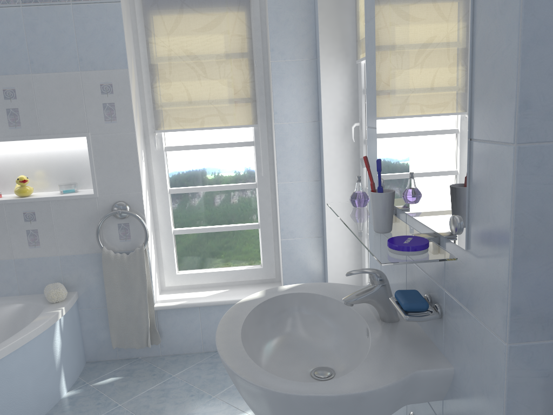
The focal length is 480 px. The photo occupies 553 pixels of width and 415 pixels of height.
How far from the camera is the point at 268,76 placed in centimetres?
281

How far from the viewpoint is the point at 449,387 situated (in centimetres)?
106

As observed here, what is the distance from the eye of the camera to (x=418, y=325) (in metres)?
1.23

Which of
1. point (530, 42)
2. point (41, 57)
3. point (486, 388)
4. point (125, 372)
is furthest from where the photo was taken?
point (125, 372)

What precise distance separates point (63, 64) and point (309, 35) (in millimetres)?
1308

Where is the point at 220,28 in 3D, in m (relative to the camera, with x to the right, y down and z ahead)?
(-0.32, -1.01, 2.70)

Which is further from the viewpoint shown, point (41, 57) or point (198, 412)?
point (41, 57)

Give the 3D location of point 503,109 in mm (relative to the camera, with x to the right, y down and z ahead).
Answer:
(361, -155, 762)

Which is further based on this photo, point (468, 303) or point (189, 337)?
point (189, 337)

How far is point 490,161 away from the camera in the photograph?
0.81 metres

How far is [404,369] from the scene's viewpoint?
1.03 meters

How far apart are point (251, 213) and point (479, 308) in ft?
7.01

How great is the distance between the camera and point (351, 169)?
2.64 m

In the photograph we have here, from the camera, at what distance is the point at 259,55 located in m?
2.76

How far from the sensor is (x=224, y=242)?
9.78 ft

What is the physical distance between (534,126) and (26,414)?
2440 mm

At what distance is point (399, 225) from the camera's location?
46.9 inches

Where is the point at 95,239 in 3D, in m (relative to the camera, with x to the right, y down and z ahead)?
(-1.02, 0.18, 2.72)

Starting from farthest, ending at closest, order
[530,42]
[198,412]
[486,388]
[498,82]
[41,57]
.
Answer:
[41,57], [198,412], [486,388], [498,82], [530,42]

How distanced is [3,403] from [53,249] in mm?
863

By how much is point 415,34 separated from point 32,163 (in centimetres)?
243

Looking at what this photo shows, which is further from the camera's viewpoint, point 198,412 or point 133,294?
point 133,294

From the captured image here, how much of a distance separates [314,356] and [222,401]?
1.21 m
